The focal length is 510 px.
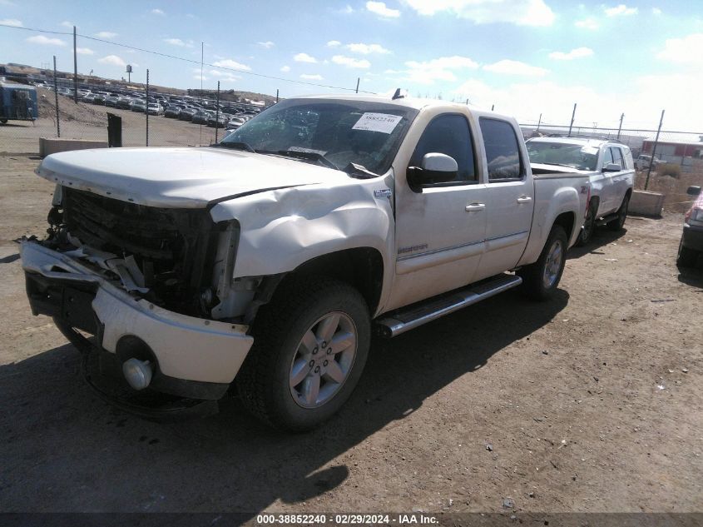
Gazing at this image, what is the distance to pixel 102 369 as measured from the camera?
8.66 ft

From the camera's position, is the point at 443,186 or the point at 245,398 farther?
the point at 443,186

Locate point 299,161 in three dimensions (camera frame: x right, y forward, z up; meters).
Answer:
(-0.35, 3.39, 0.67)

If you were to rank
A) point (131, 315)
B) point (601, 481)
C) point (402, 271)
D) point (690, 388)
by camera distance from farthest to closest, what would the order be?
point (690, 388)
point (402, 271)
point (601, 481)
point (131, 315)

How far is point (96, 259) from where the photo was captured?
286cm

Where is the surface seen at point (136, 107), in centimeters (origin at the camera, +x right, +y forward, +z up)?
(-1949, 4675, 1413)

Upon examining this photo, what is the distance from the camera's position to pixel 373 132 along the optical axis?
3.56 meters

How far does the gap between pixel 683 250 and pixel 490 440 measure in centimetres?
653

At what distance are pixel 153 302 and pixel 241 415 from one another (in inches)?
43.0

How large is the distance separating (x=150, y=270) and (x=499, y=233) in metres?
2.97

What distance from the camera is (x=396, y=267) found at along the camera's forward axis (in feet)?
11.1

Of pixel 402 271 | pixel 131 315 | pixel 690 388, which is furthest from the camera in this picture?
pixel 690 388

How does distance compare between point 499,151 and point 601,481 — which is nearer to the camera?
point 601,481

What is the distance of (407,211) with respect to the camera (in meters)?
3.41

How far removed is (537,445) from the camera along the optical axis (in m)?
3.19

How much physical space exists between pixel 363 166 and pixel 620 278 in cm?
554

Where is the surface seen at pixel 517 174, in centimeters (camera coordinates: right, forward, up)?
(154, 479, 83)

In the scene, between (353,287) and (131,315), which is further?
(353,287)

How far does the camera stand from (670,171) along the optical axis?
26.2m

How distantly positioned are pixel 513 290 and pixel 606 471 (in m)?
3.37

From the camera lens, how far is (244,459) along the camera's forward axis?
2828 millimetres

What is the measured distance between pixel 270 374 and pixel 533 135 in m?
20.7

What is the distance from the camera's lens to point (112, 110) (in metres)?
45.7
